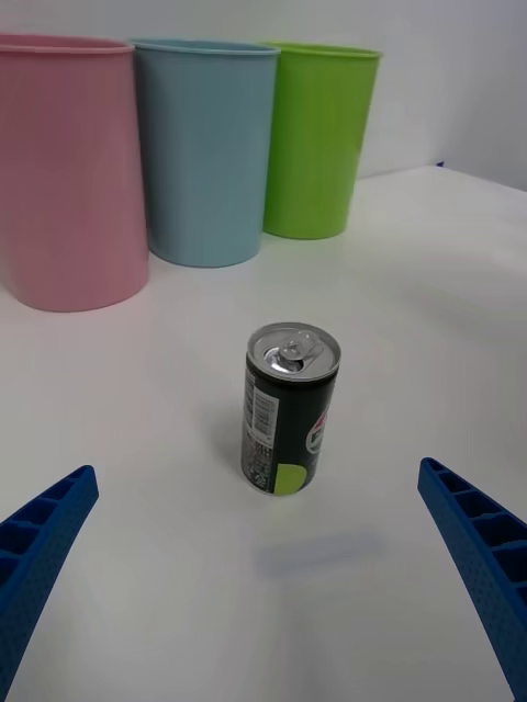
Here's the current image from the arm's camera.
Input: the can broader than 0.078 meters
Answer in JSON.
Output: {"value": false}
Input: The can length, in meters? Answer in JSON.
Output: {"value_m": 0.115}
